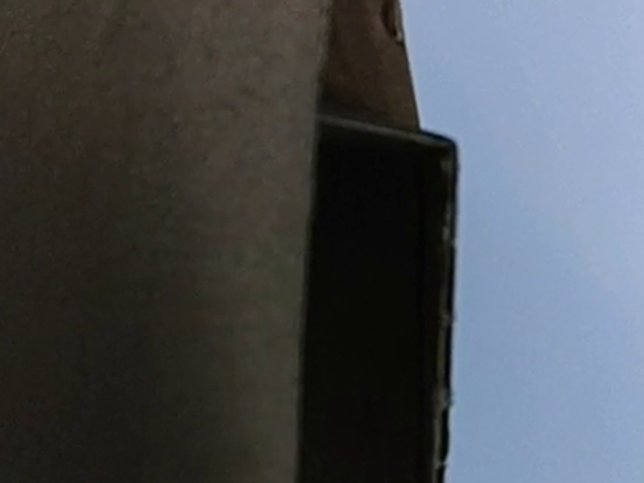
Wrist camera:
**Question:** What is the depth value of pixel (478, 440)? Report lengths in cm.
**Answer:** 47.6cm

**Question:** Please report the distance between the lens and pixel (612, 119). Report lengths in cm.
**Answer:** 44.6cm

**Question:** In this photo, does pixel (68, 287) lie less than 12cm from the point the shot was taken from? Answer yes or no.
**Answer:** Yes

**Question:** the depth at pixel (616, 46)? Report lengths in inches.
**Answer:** 17.5in

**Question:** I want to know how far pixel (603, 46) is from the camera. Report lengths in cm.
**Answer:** 44.8cm

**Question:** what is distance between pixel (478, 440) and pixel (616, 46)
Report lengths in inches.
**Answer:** 12.9in

